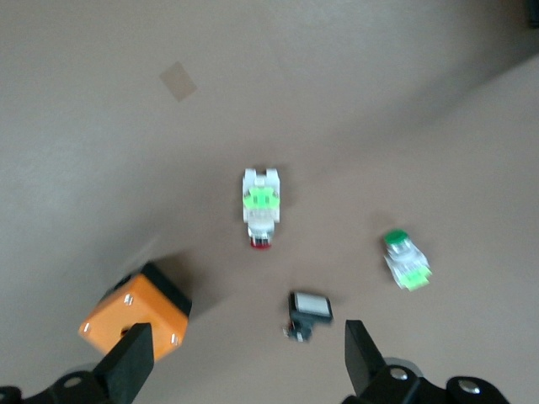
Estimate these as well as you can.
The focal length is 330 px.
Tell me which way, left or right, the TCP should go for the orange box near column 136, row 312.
left
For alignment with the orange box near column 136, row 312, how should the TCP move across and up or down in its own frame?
left 12.2cm and down 5.5cm
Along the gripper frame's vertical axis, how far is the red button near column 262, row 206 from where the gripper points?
up 4.7cm
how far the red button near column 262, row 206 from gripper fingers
17.5cm
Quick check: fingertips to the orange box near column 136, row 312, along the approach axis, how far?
14.7cm
